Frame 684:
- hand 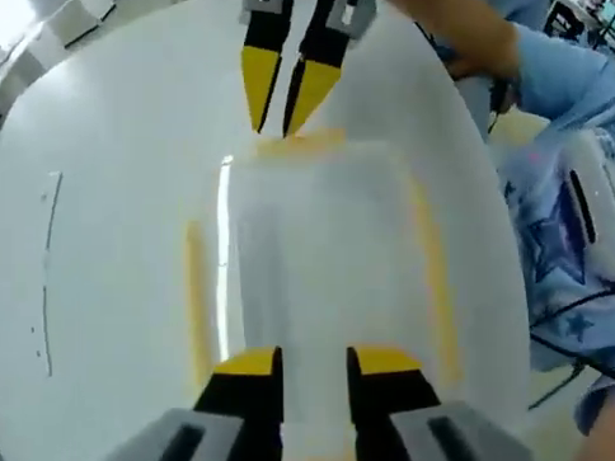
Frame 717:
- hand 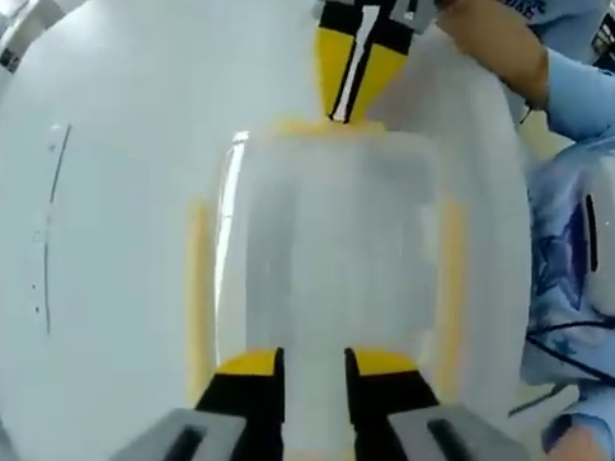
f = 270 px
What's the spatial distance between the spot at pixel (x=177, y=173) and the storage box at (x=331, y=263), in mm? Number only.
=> 160
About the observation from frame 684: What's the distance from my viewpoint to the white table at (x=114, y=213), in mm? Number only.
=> 244
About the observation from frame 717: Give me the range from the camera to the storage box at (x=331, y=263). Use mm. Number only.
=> 205
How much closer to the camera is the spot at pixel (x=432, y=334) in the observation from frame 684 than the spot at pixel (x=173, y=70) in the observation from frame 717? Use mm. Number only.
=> 45
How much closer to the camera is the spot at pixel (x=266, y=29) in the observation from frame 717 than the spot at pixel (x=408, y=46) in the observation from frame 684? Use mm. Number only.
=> 57
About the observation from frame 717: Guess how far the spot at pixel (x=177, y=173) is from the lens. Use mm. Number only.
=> 223
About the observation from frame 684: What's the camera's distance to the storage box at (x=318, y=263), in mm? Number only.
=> 219
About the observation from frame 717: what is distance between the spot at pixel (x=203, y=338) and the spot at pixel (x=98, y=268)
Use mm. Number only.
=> 143
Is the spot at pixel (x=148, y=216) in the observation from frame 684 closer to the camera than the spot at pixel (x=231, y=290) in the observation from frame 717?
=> no
